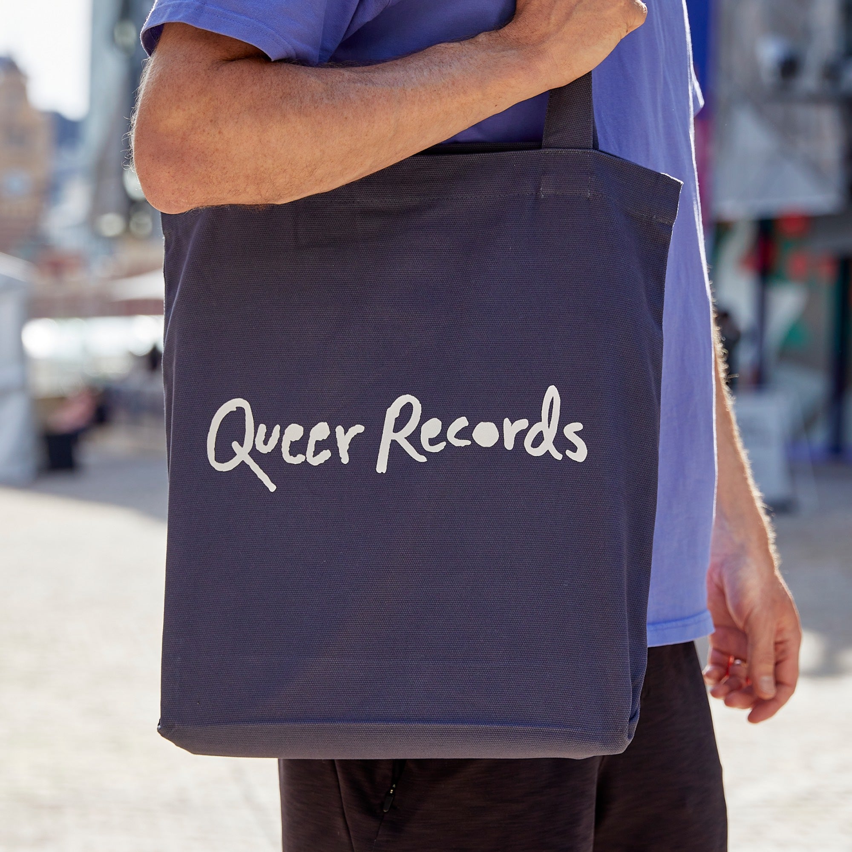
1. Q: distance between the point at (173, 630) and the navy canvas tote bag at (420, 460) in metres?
0.22 m
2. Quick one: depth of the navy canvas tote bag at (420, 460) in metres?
1.24 m
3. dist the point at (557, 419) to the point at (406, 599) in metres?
0.17 m
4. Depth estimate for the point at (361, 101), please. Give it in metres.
1.23 m
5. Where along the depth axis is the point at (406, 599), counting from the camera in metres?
1.24 m
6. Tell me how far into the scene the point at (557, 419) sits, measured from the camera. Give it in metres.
1.25 m
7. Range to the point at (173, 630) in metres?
1.26 m
